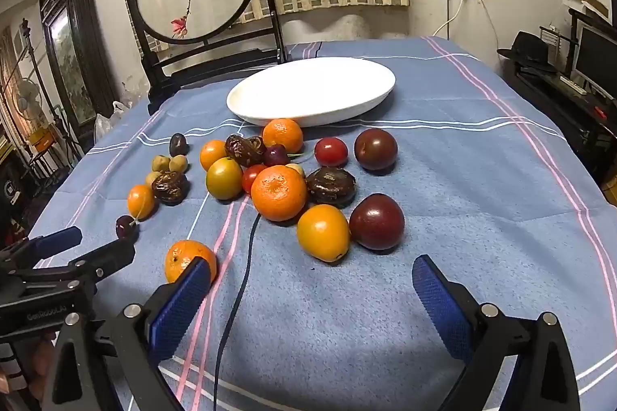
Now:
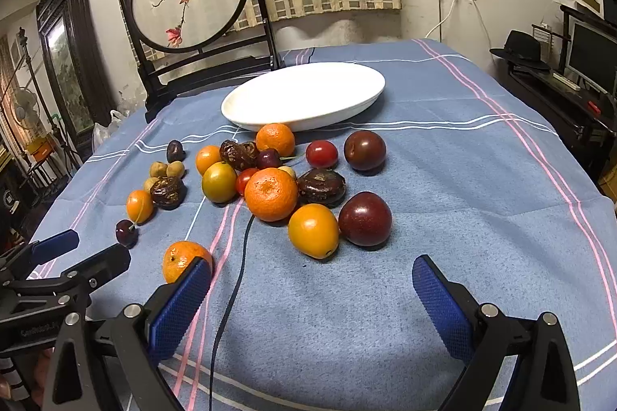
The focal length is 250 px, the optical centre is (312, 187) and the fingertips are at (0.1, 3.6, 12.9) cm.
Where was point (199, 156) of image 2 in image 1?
[203, 151]
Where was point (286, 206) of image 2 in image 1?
[294, 205]
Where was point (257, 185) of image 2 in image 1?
[265, 183]
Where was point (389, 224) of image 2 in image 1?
[402, 228]
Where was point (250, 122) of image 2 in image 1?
[256, 116]
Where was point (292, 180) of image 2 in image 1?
[301, 179]
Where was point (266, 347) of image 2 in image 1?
[273, 354]
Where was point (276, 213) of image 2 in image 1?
[284, 213]
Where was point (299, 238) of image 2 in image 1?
[308, 240]
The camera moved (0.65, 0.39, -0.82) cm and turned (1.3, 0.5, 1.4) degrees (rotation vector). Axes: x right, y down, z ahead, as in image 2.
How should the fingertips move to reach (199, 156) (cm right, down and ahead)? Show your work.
Same point in image 1: (203, 151)
Lens distortion: small
Corrected for the turn = (203, 151) rotated by (-1.3, -0.5, -1.4) degrees = (200, 159)
Parallax in y = 159 - 156 = 3 px, too small to triangulate
Estimated depth ≈ 26.4 cm
Right of the camera ≈ -12.9 cm
Down from the camera ≈ -3.5 cm
From the fingertips = (right, down, depth) - fingertips = (-12.9, -3.5, 26.4) - (0.1, 3.6, 12.9) = (-13.0, -7.1, 13.5) cm
Would the fingertips close on that exact spot? no
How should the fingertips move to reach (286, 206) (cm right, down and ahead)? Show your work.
Same point in image 1: (294, 205)
Lens distortion: small
Corrected for the turn = (294, 205) rotated by (-1.3, -0.5, -1.4) degrees = (292, 211)
Parallax in x = 292 - 286 = 6 px, too small to triangulate
Estimated depth ≈ 20.0 cm
Right of the camera = (x - centre x) × depth / focal length = (286 - 312) × 20.0 / 250 = -2.1 cm
Down from the camera = (y - centre y) × depth / focal length = (206 - 187) × 20.0 / 250 = 1.5 cm
From the fingertips = (right, down, depth) - fingertips = (-2.1, 1.5, 20.0) - (0.1, 3.6, 12.9) = (-2.2, -2.1, 7.1) cm
Would the fingertips close on that exact spot? no
